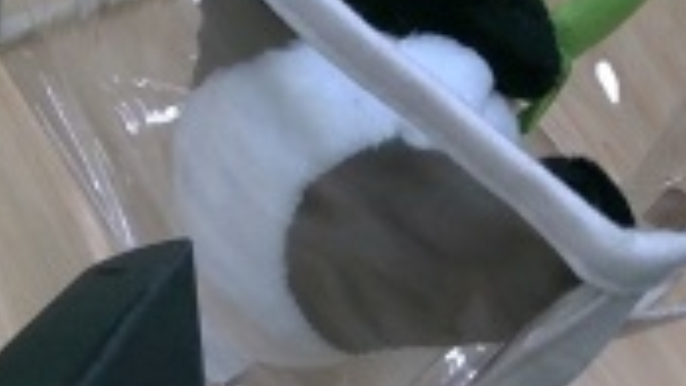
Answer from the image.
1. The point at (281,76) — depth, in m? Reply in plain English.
In this image, the depth of the point at (281,76) is roughly 0.221 meters.
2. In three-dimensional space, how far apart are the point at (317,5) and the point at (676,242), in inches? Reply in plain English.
As the crow flies, the point at (317,5) to the point at (676,242) is 2.6 inches.
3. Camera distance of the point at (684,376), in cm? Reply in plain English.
Seen from the camera, the point at (684,376) lies at a depth of 35.4 centimeters.
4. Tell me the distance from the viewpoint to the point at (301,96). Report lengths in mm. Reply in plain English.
Looking through the camera, the point at (301,96) is about 217 millimeters away.
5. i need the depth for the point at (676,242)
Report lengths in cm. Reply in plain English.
In this image, the depth of the point at (676,242) is roughly 12.6 centimeters.
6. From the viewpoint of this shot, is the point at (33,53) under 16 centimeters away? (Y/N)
N.
